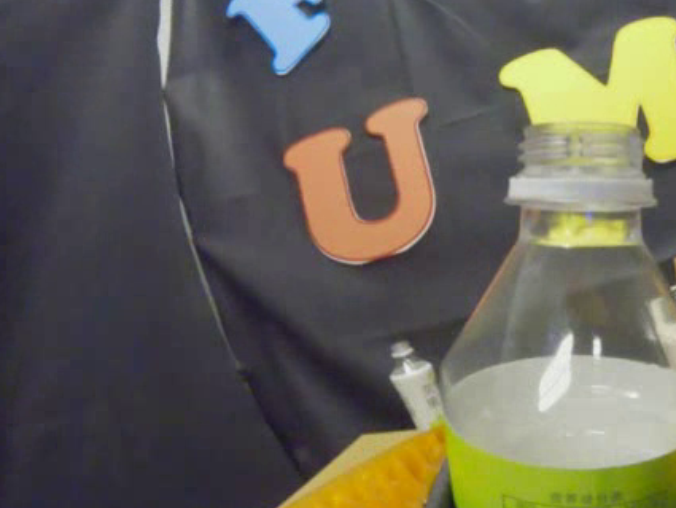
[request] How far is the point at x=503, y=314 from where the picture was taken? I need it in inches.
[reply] 4.2 inches
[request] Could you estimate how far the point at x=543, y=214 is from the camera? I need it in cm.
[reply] 10.4 centimetres
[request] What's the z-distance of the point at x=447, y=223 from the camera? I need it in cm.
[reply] 87.6 centimetres
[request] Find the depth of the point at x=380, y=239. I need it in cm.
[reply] 93.8 centimetres
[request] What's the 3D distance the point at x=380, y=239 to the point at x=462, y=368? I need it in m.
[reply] 0.831 metres
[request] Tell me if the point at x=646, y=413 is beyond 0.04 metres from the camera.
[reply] yes
